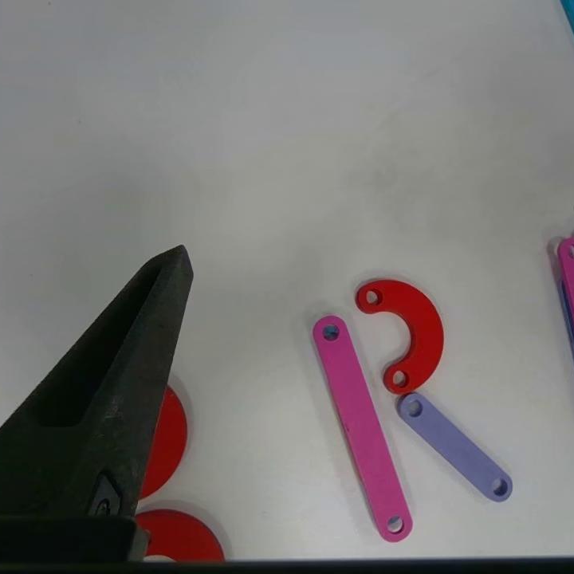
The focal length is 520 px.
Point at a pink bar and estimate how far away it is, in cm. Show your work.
Location: (344, 371)
Endpoints: (325, 316), (399, 540)
Apparent span = sqrt((399 - 325)^2 + (540 - 316)^2) = 236 px
Actual span ≈ 13.2 cm
Distance from the camera = focal length * actual span / apparent span = 520 * 13.2 / 236 = 29.1 cm
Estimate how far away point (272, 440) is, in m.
0.287
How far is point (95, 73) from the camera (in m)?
0.300
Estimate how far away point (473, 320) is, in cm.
32.3
